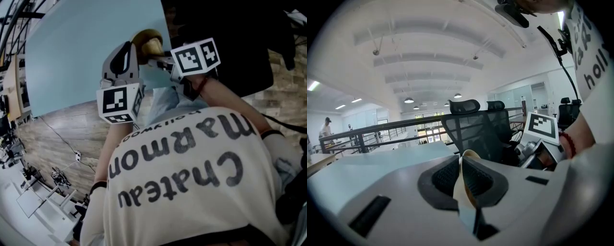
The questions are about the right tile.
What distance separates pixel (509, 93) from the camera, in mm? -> 4032
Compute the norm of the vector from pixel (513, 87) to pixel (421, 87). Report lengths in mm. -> 5783
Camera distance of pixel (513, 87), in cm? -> 362.2
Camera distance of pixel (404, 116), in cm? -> 562.9
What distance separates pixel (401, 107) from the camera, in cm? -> 511.9
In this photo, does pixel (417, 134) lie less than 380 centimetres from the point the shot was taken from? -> no
